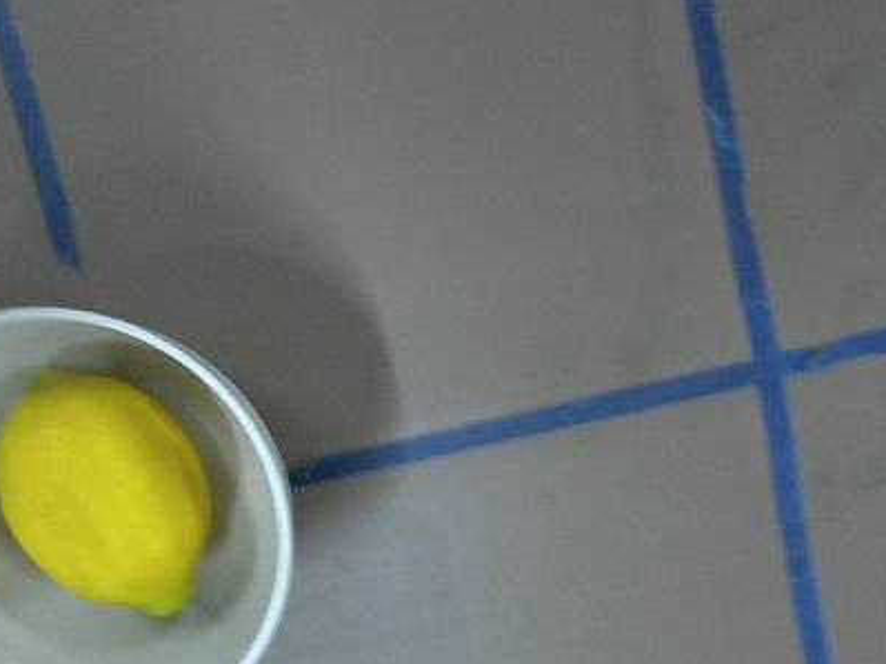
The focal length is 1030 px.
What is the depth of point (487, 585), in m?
0.405
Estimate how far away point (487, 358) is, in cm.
38.8
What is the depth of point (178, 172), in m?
0.378
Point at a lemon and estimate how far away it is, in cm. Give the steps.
Position in the image: (98, 476)
Endpoints: (77, 594), (127, 385)
Apparent span = √((127 − 77)² + (594 − 385)²) = 215 px
Physical span ≈ 7.4 cm
Depth = focal length × physical span ÷ apparent span = 1030 × 7.4 ÷ 215 = 35.5 cm
